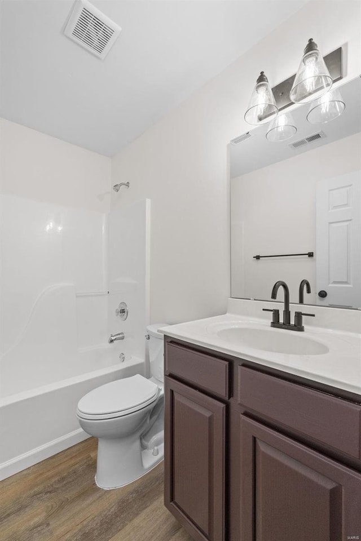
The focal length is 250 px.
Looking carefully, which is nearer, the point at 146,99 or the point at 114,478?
the point at 114,478

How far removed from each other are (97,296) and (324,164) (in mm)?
2189

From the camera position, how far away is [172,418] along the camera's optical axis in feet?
3.50

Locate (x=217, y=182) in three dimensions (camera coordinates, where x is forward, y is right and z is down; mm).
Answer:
(1613, 242, -573)

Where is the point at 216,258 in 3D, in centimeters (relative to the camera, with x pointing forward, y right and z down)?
(161, 24, -8)

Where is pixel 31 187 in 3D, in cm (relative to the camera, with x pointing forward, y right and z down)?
(219, -132, -73)

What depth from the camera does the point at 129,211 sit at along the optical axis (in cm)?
232

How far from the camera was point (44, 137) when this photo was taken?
2.26m

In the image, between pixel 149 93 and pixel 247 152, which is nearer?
pixel 247 152

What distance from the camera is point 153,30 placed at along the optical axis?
1334 mm

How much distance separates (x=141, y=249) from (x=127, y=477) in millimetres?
1530

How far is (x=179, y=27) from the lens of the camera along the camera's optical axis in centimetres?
133

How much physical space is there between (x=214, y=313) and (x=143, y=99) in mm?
1654

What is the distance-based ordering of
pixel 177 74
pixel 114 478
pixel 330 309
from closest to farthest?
pixel 330 309 → pixel 114 478 → pixel 177 74

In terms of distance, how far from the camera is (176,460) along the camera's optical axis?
104cm

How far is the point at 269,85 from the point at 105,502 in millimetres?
2336

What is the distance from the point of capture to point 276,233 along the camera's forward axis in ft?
4.39

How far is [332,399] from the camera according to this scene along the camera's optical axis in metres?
0.61

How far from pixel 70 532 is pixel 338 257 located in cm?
174

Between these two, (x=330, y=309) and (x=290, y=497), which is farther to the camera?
(x=330, y=309)

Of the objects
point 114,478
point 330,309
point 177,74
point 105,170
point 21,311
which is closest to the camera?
point 330,309

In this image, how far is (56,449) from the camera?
1639 millimetres

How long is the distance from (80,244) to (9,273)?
66 cm
